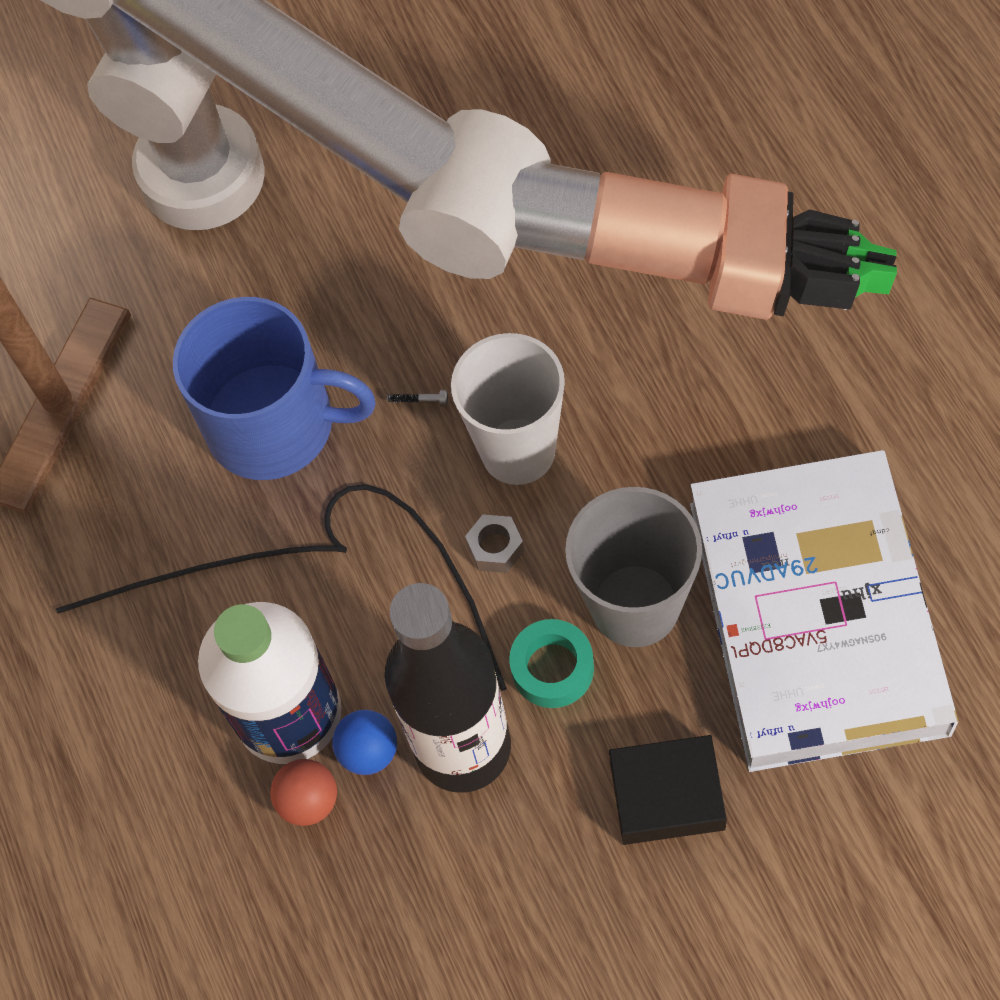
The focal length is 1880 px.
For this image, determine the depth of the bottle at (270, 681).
approx. 106.1 cm
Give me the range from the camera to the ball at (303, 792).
approx. 111.3 cm
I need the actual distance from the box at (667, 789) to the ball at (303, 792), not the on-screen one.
approx. 21.5 cm
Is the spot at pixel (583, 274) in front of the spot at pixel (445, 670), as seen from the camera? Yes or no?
no
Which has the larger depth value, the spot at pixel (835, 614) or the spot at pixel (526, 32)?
the spot at pixel (526, 32)
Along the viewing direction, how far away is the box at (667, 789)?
approx. 110.9 cm
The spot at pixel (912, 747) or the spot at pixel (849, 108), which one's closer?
the spot at pixel (912, 747)
